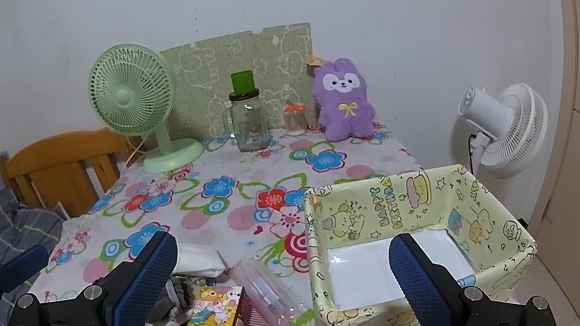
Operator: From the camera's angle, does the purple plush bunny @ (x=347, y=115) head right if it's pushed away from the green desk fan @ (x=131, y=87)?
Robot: Yes
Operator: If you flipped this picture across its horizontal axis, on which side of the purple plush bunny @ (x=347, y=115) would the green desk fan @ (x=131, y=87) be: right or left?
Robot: Left
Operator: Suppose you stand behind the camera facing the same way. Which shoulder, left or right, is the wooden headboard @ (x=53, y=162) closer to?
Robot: Left
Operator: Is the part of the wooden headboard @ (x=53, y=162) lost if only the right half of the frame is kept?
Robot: Yes
